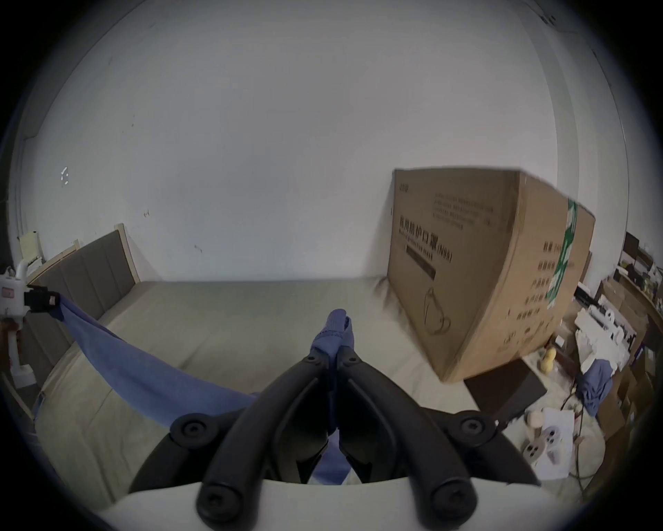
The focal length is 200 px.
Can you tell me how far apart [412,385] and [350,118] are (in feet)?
2.979

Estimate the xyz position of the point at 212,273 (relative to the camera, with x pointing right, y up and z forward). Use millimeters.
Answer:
(-603, -37, 880)

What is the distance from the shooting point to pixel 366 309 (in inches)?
26.91

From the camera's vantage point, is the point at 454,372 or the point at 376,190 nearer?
the point at 454,372

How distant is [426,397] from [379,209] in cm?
70.6

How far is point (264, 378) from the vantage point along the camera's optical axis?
414 millimetres

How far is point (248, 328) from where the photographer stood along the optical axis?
1.896ft

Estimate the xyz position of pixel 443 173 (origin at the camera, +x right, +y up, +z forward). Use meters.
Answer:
(0.276, 0.227, 0.400)

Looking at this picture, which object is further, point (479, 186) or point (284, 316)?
point (284, 316)

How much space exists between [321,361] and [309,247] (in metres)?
0.782

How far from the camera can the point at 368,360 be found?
0.474m

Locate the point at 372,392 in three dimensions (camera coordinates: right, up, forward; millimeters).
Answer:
(16, -49, 65)

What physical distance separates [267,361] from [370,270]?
2.043 feet

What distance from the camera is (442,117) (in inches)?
24.06

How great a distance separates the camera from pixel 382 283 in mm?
850

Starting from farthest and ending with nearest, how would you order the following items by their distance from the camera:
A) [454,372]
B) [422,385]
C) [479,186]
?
1. [422,385]
2. [454,372]
3. [479,186]

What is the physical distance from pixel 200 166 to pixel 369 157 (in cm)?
73.2

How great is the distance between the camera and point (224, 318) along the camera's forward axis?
2.017 feet

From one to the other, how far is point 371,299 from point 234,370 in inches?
20.97

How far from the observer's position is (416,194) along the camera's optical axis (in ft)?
1.837

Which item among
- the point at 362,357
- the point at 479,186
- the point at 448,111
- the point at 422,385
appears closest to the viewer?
the point at 479,186

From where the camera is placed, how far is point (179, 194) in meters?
0.706

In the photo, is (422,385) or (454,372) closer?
(454,372)
